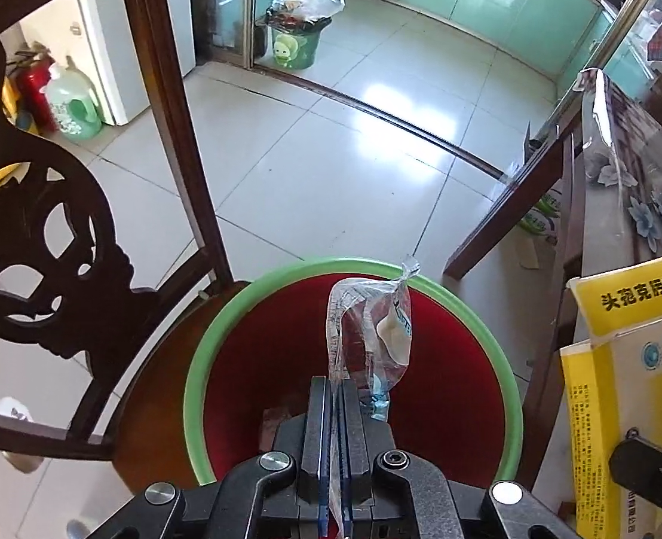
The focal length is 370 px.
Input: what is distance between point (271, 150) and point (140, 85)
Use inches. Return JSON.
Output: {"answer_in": 23.7}
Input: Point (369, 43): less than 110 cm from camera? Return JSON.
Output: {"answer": false}
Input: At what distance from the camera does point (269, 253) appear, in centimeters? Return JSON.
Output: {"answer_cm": 104.2}
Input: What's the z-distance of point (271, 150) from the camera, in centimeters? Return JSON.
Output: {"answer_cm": 122.4}
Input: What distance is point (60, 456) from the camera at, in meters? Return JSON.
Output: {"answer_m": 0.301}
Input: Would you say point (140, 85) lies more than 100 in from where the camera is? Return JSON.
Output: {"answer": false}
